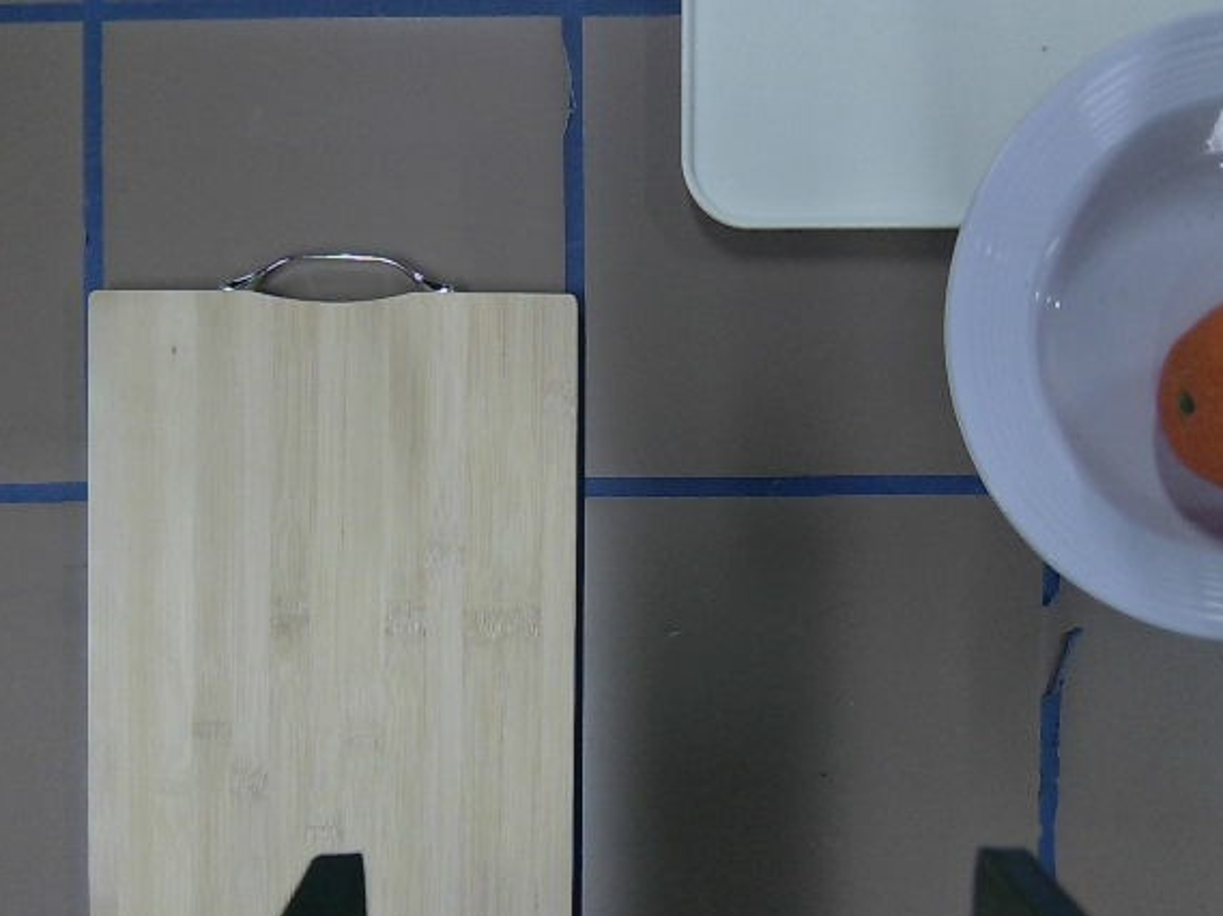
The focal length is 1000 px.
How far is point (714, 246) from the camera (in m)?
0.493
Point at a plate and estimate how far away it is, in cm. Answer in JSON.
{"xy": [1116, 224], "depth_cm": 37.8}
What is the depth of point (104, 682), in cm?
49.3
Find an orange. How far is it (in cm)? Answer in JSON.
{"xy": [1211, 398], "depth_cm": 36.0}
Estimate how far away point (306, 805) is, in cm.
49.3
